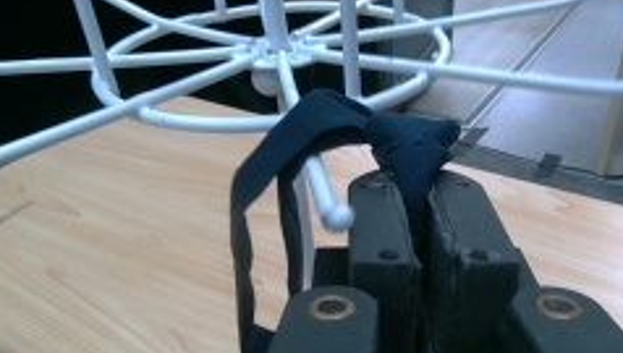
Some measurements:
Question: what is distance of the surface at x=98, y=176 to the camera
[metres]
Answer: 0.506 m

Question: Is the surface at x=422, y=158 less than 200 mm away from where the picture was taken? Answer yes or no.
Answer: Yes

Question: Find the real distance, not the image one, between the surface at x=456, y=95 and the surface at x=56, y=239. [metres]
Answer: 1.664 m

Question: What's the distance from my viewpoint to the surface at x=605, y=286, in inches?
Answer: 13.3 in

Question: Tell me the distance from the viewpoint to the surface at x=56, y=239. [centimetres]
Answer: 43.9 cm

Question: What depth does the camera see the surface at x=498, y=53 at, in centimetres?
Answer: 219.7 cm

